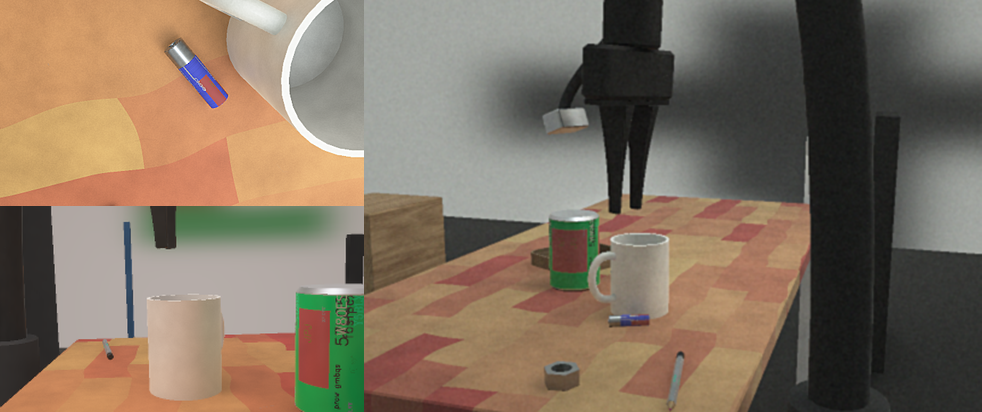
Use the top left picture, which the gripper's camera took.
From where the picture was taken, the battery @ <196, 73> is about 23 cm away.
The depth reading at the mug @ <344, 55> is 24 cm.
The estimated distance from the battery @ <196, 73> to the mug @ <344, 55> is 9 cm.
